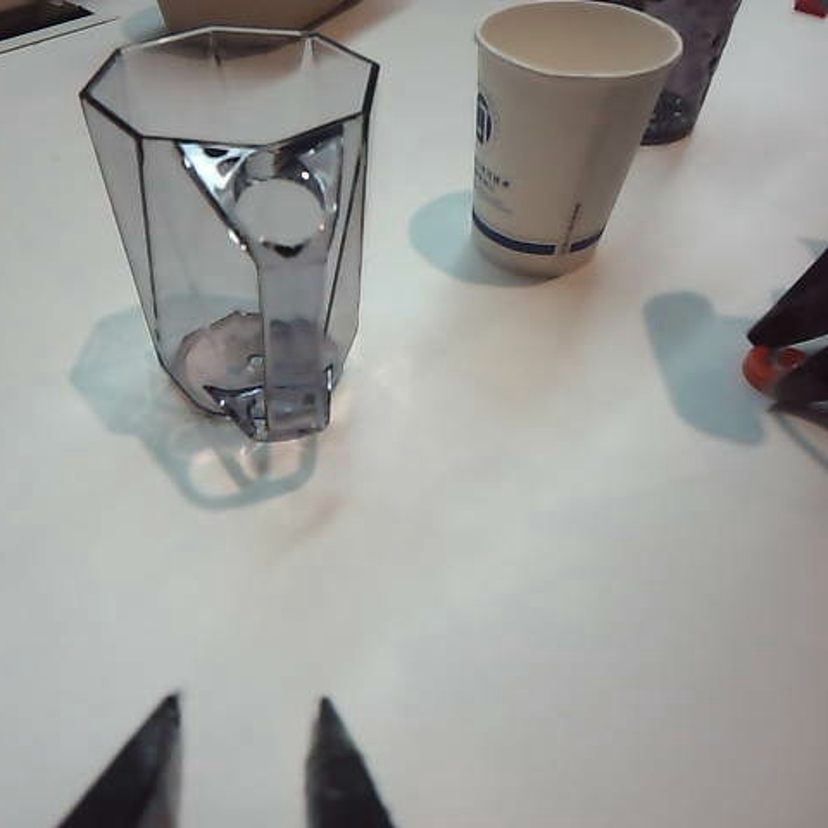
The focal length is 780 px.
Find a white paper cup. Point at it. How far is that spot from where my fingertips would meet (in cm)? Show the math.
Where the fingertips would meet: pixel (246, 730), depth ≈ 9.5 cm
White paper cup: pixel (544, 206), depth ≈ 29.5 cm
Ahead = object depth - fingertip depth = 29.5 - 9.5 = 20.0 cm
Right of the fingertips ≈ 9.2 cm
Down from the fingertips ≈ -11.7 cm
Total distance = sqrt(ahead^2 + right^2 + down^2) = sqrt(20.0^2 + 9.2^2 + (-11.7)^2) = 24.9 cm
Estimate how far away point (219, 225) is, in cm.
19.0
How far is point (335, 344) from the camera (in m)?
0.25
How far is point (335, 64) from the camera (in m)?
0.23
